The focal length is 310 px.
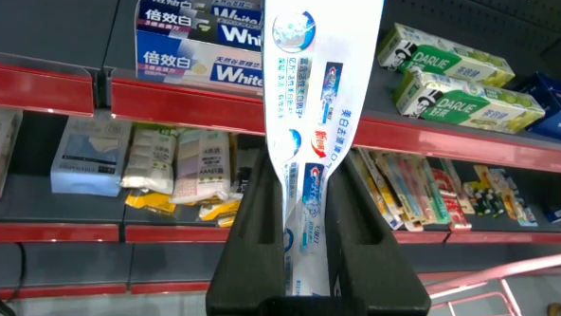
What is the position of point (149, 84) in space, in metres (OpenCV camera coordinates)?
(-0.126, -0.070, 0.296)

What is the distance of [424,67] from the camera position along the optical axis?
1.553ft

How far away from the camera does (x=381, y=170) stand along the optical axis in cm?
90.7

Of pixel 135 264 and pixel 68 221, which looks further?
pixel 135 264

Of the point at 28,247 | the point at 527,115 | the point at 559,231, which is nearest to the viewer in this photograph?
the point at 527,115

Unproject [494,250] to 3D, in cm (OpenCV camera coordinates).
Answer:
(100.8, 44.0, 148.8)

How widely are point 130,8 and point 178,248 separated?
2.692 ft

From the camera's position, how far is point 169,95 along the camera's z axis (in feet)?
1.00

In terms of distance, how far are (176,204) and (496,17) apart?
785mm

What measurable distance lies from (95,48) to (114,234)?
453mm

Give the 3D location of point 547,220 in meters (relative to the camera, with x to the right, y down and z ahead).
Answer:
(0.926, 0.218, 1.101)

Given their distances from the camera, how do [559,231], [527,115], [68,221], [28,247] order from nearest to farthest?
[527,115], [68,221], [28,247], [559,231]

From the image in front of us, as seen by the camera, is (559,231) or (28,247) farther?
(559,231)

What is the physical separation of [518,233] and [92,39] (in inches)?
49.75

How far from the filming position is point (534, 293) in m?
1.60

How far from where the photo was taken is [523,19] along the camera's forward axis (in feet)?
2.24

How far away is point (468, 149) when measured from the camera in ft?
1.54

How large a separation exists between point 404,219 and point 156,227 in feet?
2.09

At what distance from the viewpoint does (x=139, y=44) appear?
262mm

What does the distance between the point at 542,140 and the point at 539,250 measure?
146.6cm

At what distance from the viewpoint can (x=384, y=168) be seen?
914mm

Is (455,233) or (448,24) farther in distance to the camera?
(455,233)

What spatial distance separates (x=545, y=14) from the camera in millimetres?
683
